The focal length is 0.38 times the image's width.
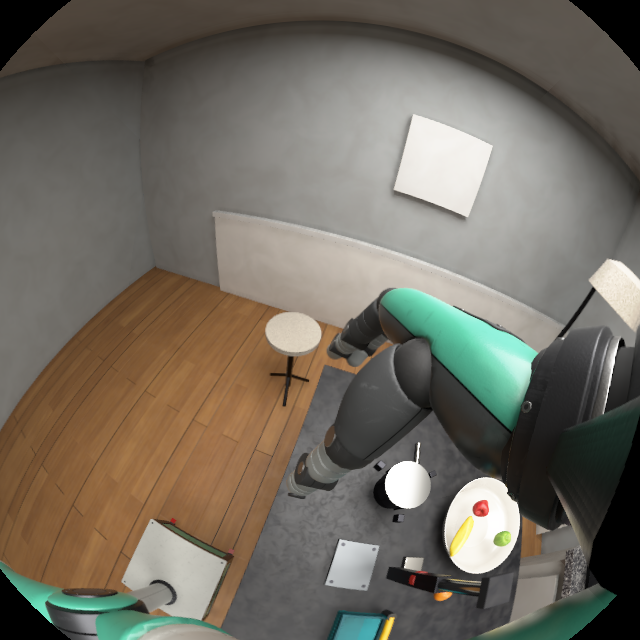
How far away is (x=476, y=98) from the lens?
0.93 m

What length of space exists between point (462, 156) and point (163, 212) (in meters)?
2.98

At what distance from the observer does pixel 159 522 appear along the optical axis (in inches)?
30.76

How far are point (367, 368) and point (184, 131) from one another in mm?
2690

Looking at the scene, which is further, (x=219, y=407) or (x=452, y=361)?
(x=219, y=407)

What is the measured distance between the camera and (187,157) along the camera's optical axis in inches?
69.46

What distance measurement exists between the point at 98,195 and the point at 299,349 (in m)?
2.64

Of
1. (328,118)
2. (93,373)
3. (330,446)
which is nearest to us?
(330,446)

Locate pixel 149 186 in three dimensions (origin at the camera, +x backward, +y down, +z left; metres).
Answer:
(-2.047, -1.546, 1.974)

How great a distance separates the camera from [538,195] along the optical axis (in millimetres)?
1174

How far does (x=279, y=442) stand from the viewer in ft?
5.09

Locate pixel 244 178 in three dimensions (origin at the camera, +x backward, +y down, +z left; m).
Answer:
(-1.819, -1.236, 0.660)

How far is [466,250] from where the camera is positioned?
66.56 inches

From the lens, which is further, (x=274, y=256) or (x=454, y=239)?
(x=274, y=256)

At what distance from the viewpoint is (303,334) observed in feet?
4.78

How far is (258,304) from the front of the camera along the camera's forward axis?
259.4cm

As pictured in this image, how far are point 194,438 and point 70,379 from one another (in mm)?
1500

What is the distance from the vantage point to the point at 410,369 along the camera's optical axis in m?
0.09

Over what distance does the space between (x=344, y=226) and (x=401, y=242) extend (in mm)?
483

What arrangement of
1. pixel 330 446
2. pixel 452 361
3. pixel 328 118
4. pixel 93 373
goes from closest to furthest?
pixel 452 361, pixel 330 446, pixel 328 118, pixel 93 373

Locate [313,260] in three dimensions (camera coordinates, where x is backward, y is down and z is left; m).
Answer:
(-2.119, -0.526, 0.058)

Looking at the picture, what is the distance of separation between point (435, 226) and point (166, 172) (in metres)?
2.68

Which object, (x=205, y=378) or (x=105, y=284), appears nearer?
(x=205, y=378)
